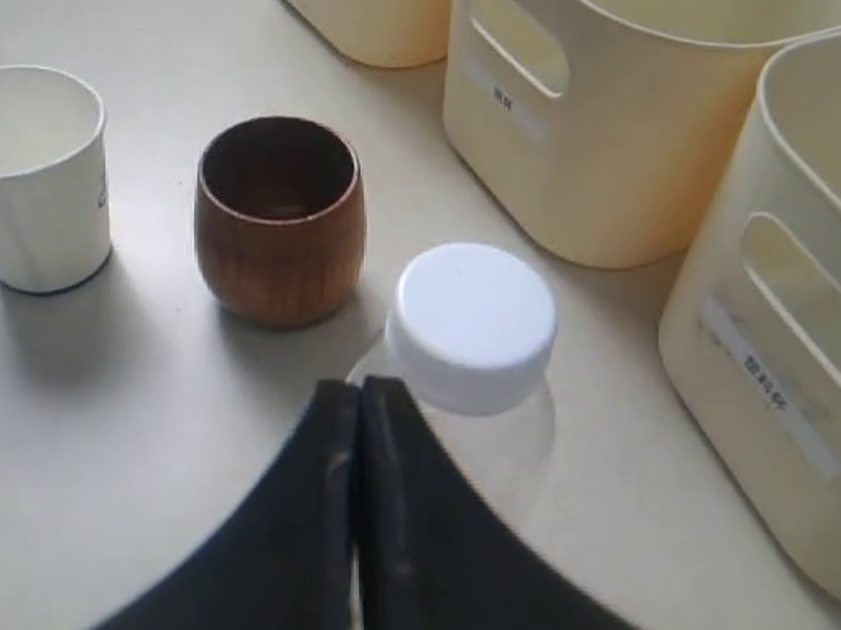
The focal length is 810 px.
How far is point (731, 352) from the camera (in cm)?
30.3
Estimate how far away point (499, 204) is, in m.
0.426
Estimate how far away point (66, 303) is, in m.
0.370
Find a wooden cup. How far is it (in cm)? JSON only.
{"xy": [278, 180], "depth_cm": 36.9}
